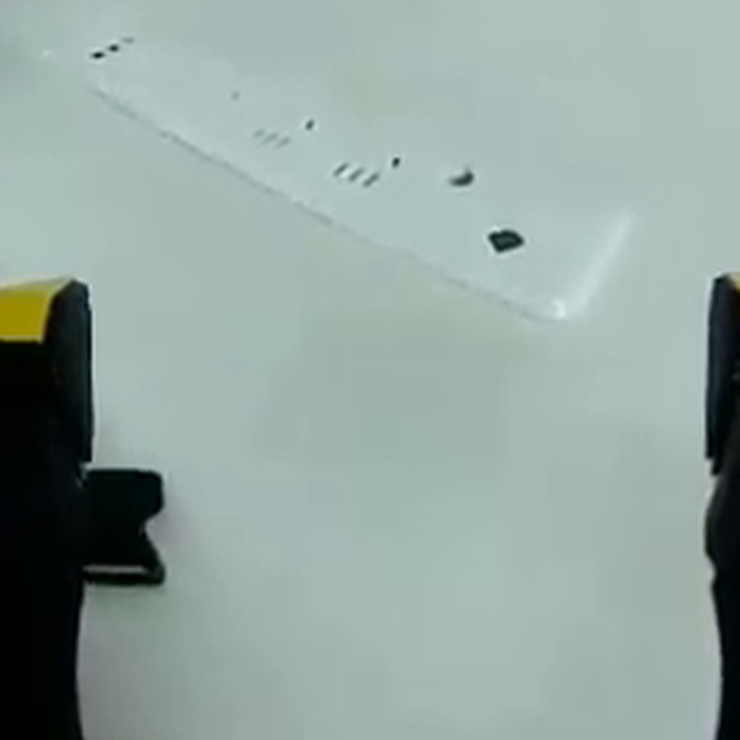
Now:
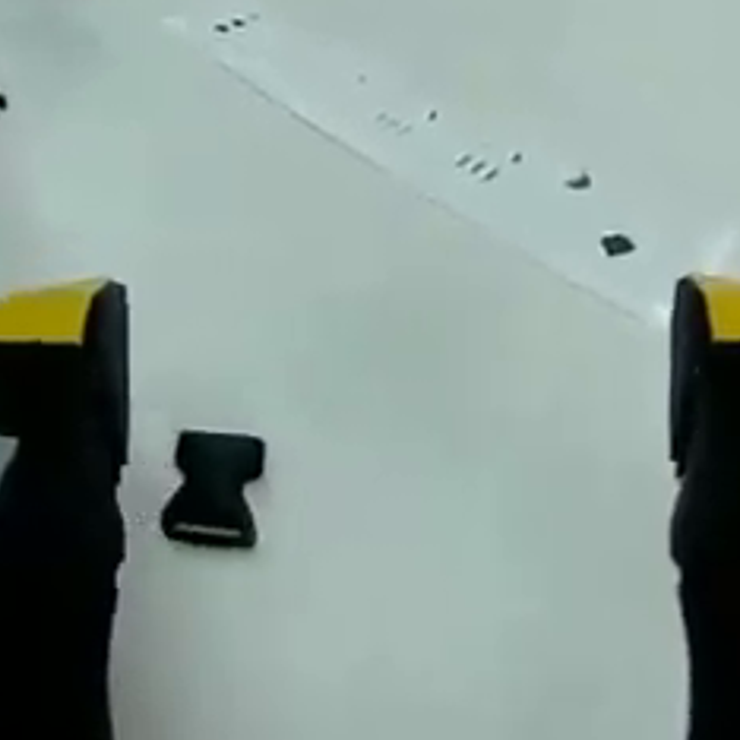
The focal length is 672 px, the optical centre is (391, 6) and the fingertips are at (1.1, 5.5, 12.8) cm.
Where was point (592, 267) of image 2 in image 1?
[482, 266]
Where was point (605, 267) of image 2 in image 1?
[494, 264]
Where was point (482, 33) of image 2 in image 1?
[361, 37]
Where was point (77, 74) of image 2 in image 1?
out of view
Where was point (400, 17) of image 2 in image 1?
[278, 28]
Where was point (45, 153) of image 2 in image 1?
out of view
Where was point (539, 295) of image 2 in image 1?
[437, 304]
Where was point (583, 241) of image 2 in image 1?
[469, 240]
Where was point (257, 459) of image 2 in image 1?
[157, 494]
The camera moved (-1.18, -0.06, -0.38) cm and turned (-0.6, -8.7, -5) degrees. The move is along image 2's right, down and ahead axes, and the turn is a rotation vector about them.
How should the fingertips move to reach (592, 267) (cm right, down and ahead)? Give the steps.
Same point in image 1: (482, 266)
Lens distortion: too large to triangulate
Depth: about 18.4 cm
Right of the camera: about 6.0 cm
Down from the camera: about 7.8 cm
From the fingertips = (right, down, depth) - fingertips = (6.0, 7.8, 18.4) - (1.1, 5.5, 12.8) = (4.9, 2.3, 5.6) cm
Between the fingers? no
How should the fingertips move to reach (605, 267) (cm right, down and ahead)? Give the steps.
Same point in image 1: (494, 264)
Lens distortion: too large to triangulate
Depth: about 18.3 cm
Right of the camera: about 6.4 cm
Down from the camera: about 7.8 cm
From the fingertips = (right, down, depth) - fingertips = (6.4, 7.8, 18.3) - (1.1, 5.5, 12.8) = (5.3, 2.3, 5.5) cm
Between the fingers? no
